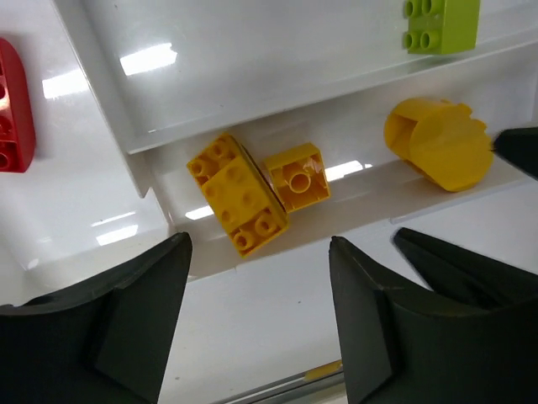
- Pulling the small red plastic brick at 18,132 to centre it in the picture: is the leading edge its left or right side?
A) left
B) right
- B)
- Measuring horizontal pixel position from the image's left edge, is the lime green brick at 443,25 nearer to that edge than the small red plastic brick at 18,132?
A) no
B) yes
- A)
